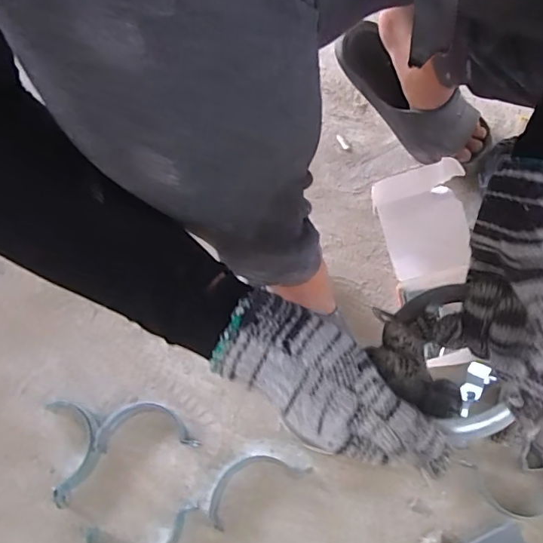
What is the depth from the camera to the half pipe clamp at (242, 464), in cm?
53.4
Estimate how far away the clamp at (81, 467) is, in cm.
55.2
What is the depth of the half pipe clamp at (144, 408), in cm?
56.1
